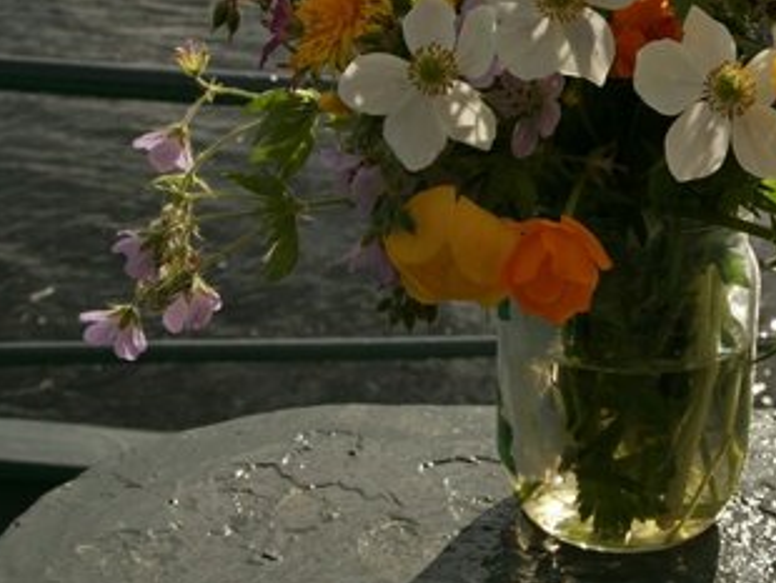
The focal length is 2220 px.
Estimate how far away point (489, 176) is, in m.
0.773
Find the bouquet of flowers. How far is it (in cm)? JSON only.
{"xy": [579, 16], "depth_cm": 72.9}
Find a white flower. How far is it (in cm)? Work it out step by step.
Pixel: (429, 83)
Endpoints: (396, 153), (474, 8)
Span in pixels = √((474 − 396)² + (153 − 8)²) = 165 px
True span ≈ 5.4 cm
Depth = focal length × true span / span in pixels = 2220 × 5.4 / 165 = 72.7 cm
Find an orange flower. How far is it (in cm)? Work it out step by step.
Pixel: (554, 268)
Endpoints: (534, 314), (576, 221)
Span in pixels = √((576 − 534)² + (314 − 221)²) = 102 px
True span ≈ 3.4 cm
Depth = focal length × true span / span in pixels = 2220 × 3.4 / 102 = 74.0 cm
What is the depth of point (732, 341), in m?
0.858
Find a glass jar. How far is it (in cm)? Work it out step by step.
Pixel: (634, 391)
Endpoints: (574, 544), (702, 226)
Span in pixels = √((702 − 574)² + (544 − 226)²) = 343 px
True span ≈ 13.1 cm
Depth = focal length × true span / span in pixels = 2220 × 13.1 / 343 = 84.8 cm
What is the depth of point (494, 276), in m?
0.737
